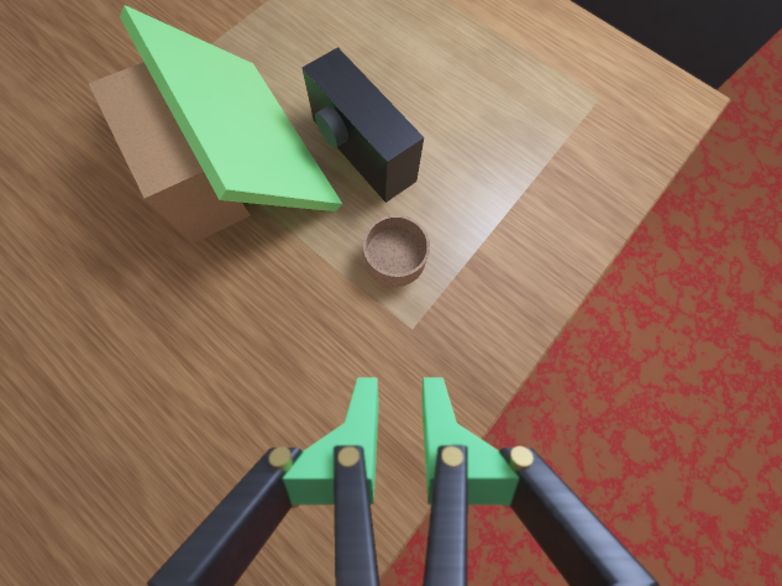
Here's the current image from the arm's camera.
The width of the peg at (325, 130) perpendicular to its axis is 3 cm.
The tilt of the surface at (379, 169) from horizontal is 90°.
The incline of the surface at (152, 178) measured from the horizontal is 0°.
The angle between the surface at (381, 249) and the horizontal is 0°.
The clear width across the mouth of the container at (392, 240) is 5 cm.
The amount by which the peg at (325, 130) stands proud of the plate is 1 cm.
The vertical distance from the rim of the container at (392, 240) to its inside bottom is 2 cm.
